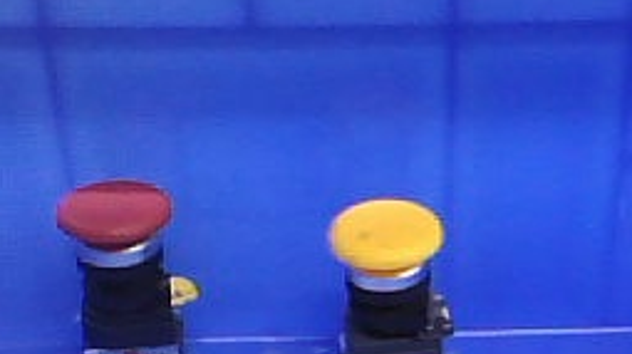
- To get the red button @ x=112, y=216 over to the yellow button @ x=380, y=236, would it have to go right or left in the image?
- Right
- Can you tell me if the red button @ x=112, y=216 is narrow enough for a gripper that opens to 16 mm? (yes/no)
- No
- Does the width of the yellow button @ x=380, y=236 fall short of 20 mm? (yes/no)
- No
